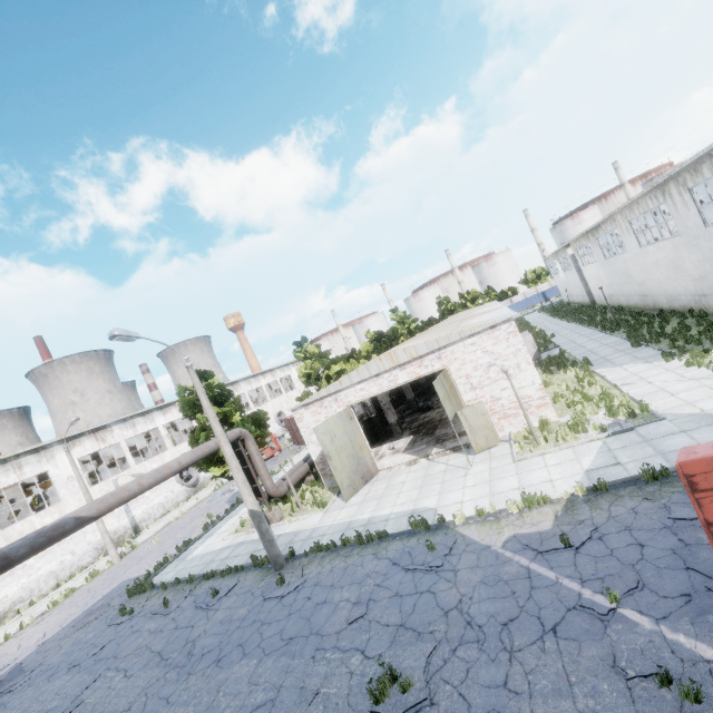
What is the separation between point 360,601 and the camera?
9914 millimetres

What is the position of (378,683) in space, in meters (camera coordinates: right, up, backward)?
(0.42, -6.36, -6.94)

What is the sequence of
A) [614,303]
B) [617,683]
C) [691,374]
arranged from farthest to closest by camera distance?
[614,303], [691,374], [617,683]

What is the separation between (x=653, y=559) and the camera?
23.7 feet

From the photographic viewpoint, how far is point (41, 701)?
12062mm

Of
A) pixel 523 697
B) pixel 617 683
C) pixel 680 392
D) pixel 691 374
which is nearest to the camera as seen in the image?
pixel 617 683

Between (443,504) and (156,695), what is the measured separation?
10084mm

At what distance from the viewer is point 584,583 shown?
24.3ft

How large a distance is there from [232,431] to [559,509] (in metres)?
14.9

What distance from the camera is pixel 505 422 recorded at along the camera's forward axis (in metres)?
16.5

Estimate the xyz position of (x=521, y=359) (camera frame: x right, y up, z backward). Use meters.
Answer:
(7.36, -0.12, -15.85)

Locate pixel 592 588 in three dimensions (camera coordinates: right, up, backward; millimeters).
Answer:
(4766, -4698, -7211)

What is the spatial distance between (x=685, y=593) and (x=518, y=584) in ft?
9.72

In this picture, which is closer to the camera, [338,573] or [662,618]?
[662,618]

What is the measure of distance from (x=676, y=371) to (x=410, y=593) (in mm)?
14693

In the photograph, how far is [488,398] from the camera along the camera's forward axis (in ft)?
54.4

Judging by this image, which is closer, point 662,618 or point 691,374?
point 662,618

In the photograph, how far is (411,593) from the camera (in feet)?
30.6

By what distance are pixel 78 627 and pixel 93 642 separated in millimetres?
3227

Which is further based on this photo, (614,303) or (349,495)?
(614,303)

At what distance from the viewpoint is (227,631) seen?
11.3 m

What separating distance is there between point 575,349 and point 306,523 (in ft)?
73.9

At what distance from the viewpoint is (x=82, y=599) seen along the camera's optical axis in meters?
20.4
